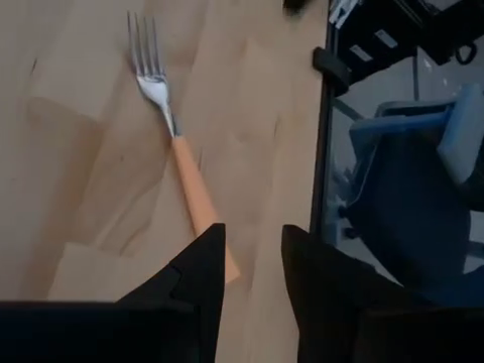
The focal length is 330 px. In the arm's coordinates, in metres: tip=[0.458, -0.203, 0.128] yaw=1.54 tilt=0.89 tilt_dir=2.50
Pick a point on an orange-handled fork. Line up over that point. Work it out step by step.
Orange-handled fork: at (141, 30)
Where the gripper would land: (129, 269)
Error right in the image: about -0.014 m (measured parallel to the ground, though from here the point appears right of the landing spot)
Error up in the image: about 0.174 m
Image right, in the arm's axes = (cos(yaw), sin(yaw)) = (cos(1.54), sin(1.54)) = (0.031, 1.000)
Image up, in the arm's axes = (-sin(yaw), cos(yaw)) = (-1.000, 0.031)
Move = error right * image right + error up * image up = -0.014 * (0.031, 1.000) + 0.174 * (-1.000, 0.031) = (-0.174, -0.009) m
Goal = tip + move = (0.458, -0.203) + (-0.174, -0.009) = (0.284, -0.212) m
Length of the move = sqrt((-0.174)^2 + (-0.009)^2) = 0.174 m
Lined up to begin with (within 0.02 m)? 0.174 >= 0.02, so no
